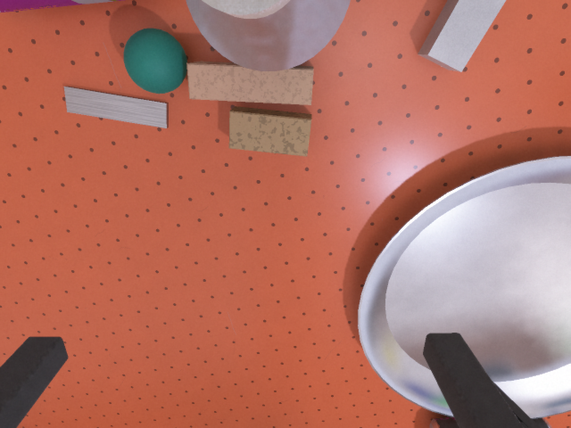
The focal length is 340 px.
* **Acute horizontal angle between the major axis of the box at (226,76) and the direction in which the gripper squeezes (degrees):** 2
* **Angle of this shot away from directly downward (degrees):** 26
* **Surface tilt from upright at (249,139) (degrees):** 90
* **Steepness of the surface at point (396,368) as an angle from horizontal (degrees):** 37
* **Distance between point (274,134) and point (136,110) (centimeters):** 11
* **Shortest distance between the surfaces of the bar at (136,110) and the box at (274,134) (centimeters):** 5
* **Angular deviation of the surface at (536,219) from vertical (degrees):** 90
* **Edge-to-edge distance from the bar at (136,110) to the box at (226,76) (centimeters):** 3
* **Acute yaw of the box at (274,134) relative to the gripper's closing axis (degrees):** 5
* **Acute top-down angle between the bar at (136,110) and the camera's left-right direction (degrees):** 9
